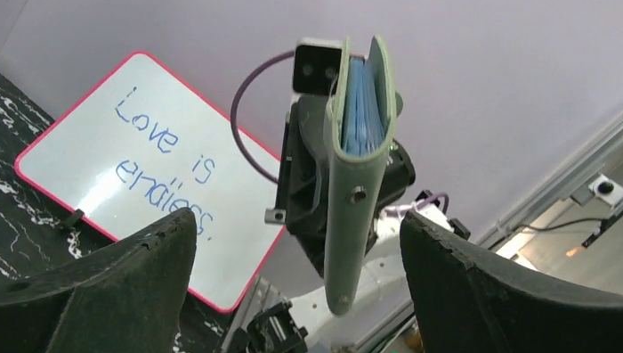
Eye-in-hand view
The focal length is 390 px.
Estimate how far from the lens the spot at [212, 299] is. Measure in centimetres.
roughly 65.3 cm
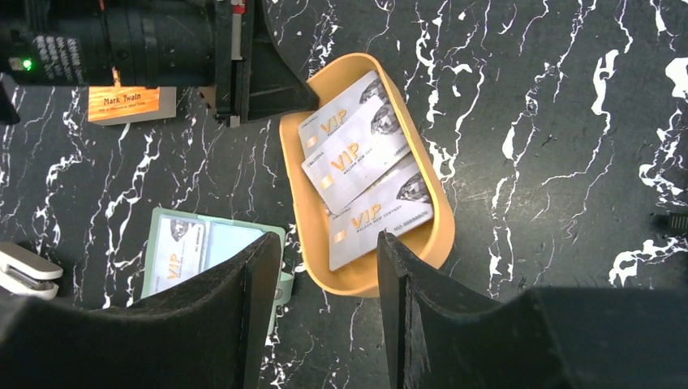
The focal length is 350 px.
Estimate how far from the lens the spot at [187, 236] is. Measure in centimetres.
roughly 36.2 cm
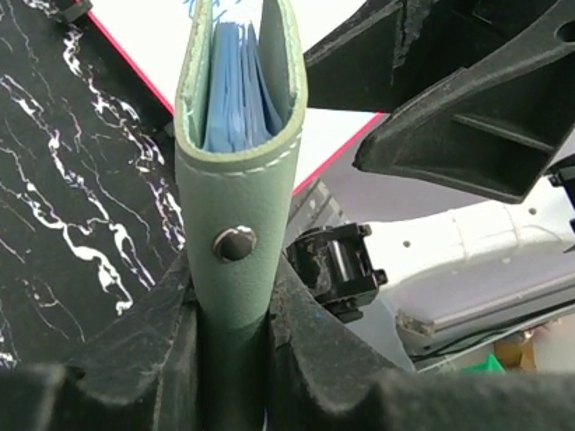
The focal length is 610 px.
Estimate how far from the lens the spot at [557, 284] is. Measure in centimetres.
roughly 82.8 cm
